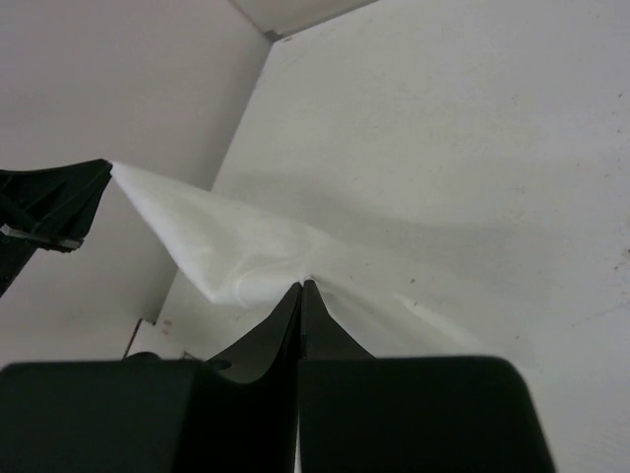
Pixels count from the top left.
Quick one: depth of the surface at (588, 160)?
Approx. 365 mm.
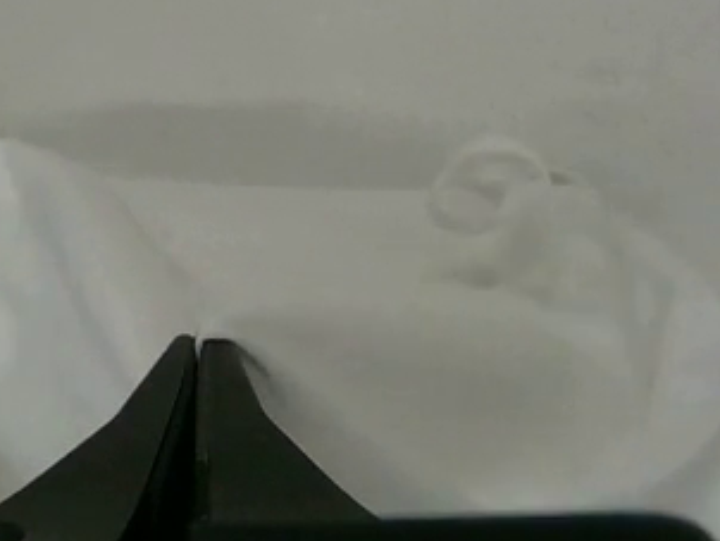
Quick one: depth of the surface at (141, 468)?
Approx. 91 mm.
